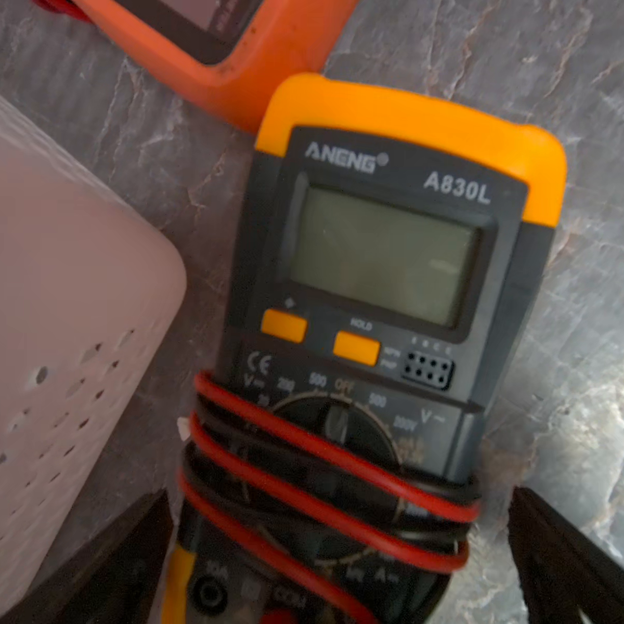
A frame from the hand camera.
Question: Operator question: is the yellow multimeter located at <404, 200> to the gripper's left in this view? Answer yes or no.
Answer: No

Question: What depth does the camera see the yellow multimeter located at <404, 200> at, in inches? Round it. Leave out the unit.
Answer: 3

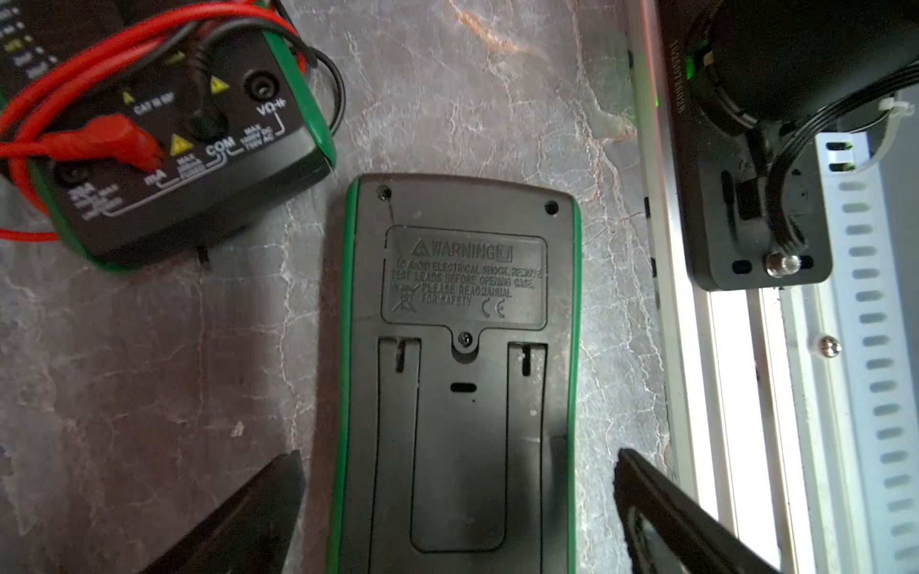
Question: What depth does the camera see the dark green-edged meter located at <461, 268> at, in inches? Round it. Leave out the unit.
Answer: 5

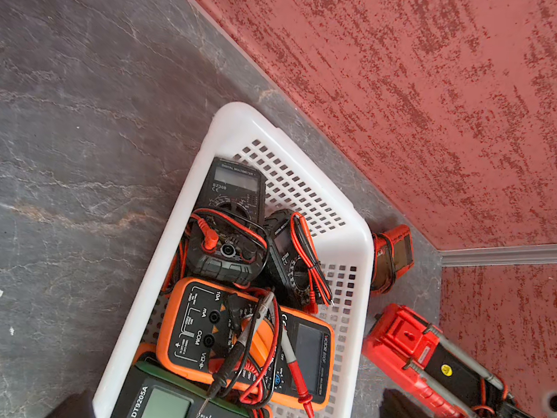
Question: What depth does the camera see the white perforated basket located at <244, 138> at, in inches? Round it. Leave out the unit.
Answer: 11

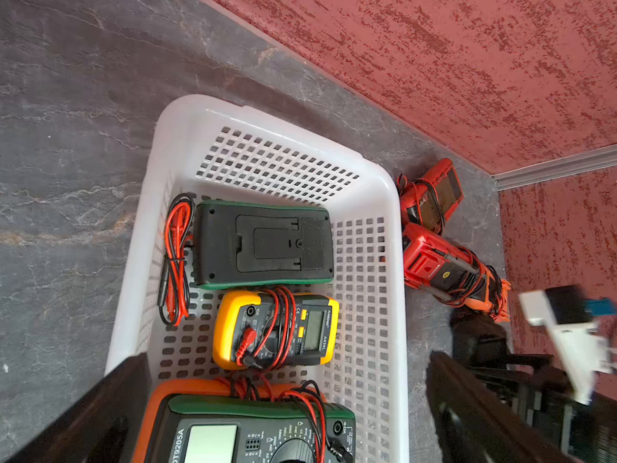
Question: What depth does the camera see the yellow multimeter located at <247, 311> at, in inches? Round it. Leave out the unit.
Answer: 10

